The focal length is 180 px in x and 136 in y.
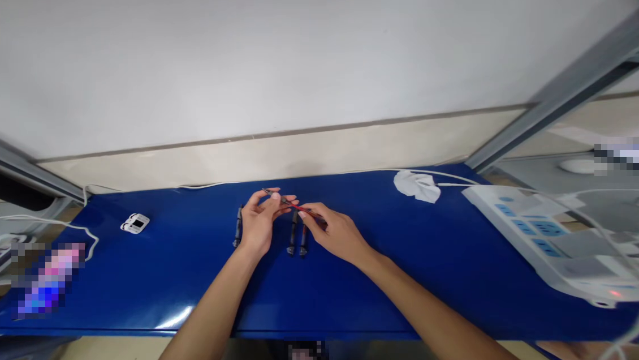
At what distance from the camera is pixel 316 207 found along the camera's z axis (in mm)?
368

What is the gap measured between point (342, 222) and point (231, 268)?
21.3cm

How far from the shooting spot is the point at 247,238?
0.301m

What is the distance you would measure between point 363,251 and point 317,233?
0.247 ft

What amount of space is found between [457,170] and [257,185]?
1.788 feet

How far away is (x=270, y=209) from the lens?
1.097ft

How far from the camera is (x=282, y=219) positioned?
16.50 inches

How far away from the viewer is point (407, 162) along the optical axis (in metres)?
0.588

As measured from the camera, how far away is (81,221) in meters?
0.339

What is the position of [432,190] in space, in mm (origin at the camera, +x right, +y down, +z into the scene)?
(222, 28, 496)

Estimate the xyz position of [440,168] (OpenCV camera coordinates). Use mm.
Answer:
(306, -43, 640)

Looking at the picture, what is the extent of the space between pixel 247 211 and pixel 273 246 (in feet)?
0.372

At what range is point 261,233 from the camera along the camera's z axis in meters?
0.309

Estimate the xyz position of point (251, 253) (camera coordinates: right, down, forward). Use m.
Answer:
(-0.113, 0.167, 0.298)

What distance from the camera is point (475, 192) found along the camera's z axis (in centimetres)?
52.8

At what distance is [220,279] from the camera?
0.268m
